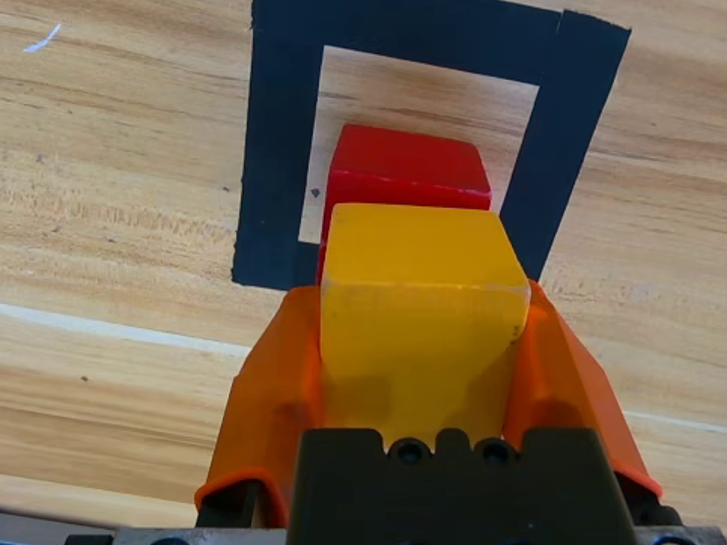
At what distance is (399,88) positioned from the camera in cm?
16.9

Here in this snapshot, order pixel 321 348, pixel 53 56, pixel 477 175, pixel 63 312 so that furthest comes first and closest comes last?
1. pixel 63 312
2. pixel 53 56
3. pixel 477 175
4. pixel 321 348

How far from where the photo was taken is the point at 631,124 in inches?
6.68

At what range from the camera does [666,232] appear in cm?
18.6

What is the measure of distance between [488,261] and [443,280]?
0.013 meters

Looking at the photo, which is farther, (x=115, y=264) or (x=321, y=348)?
(x=115, y=264)

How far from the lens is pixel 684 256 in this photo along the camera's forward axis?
19.0cm

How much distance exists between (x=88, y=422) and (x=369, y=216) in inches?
6.79

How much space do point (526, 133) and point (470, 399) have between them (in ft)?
0.288

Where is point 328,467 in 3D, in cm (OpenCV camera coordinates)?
(-0.4, 2.5, 7.7)

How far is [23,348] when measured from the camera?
0.225 metres

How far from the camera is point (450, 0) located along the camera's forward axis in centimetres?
15.7

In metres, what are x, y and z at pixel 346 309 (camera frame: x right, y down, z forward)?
(-0.003, 0.007, 0.115)

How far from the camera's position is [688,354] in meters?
0.209

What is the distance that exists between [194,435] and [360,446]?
18.1 cm

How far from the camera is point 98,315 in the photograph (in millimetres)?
215

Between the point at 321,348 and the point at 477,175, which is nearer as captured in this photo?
the point at 321,348

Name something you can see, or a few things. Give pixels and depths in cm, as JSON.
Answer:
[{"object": "yellow cube", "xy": [422, 288], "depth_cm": 11.3}, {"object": "black tape square", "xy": [279, 119], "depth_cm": 17.6}, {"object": "red cube", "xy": [402, 170], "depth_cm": 14.5}]
